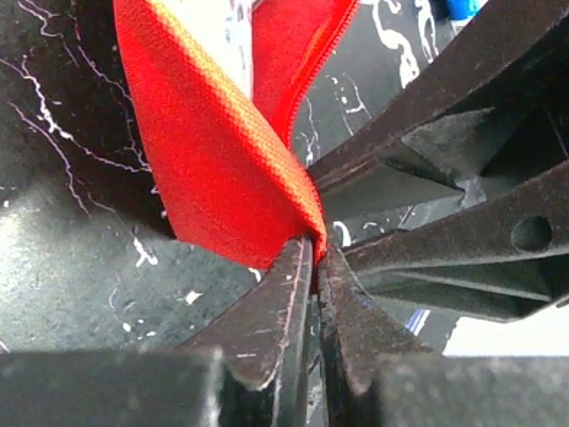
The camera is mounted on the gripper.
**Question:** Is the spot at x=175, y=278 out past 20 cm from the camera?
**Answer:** yes

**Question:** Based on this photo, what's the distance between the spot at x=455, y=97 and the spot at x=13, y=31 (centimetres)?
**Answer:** roughly 15.6 cm

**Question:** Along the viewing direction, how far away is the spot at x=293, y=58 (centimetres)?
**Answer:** roughly 18.5 cm

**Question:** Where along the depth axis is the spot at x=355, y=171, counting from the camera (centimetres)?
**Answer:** roughly 16.0 cm

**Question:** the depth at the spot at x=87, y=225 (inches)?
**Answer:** roughly 9.0 in

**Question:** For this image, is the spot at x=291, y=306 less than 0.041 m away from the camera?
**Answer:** no

